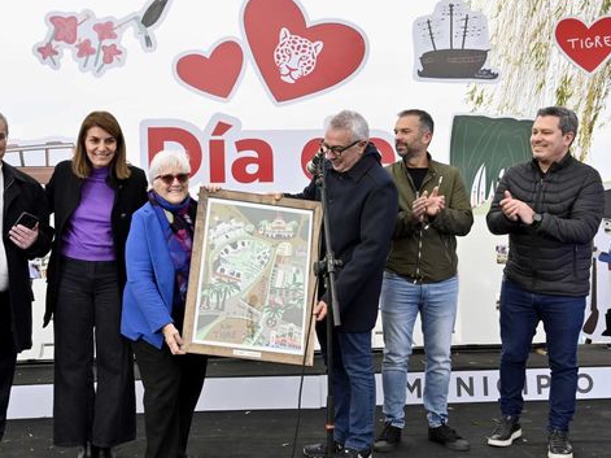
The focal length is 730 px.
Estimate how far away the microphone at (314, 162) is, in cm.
279.9
